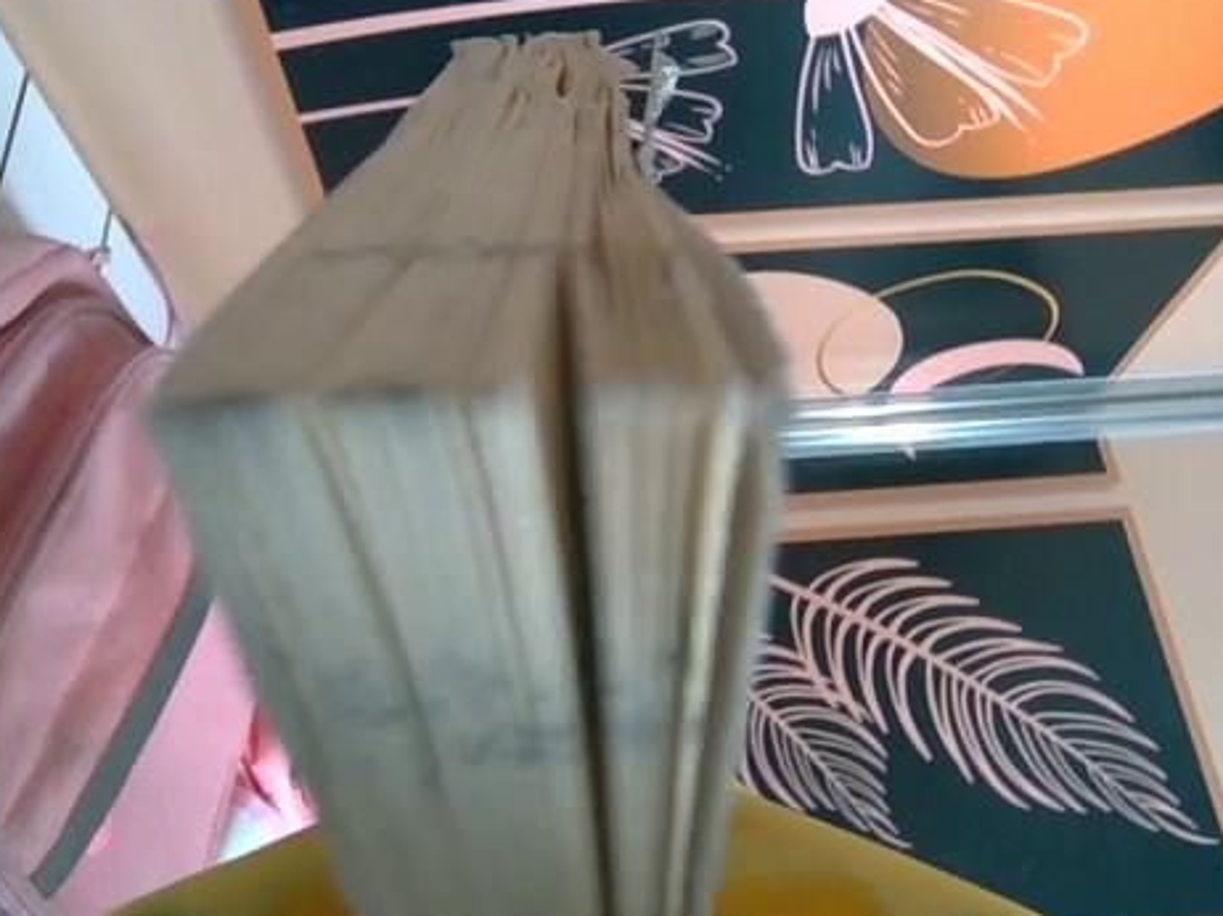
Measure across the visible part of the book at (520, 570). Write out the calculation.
Physical size: about 2.9 cm
Opposite edges: (258, 682), (778, 462)
Size in the image = sqrt((778 - 258)^2 + (682 - 462)^2) = 565 px
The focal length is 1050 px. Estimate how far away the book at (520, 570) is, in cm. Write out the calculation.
Distance = focal length * physical size / size in the image = 1050 * 2.9 / 565 = 5.4 cm
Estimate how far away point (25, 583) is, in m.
0.290
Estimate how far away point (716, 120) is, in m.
0.604
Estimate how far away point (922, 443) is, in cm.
90.7
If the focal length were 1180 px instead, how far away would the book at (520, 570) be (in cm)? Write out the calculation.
Distance = focal length * physical size / size in the image = 1180 * 2.9 / 565 = 6.1 cm
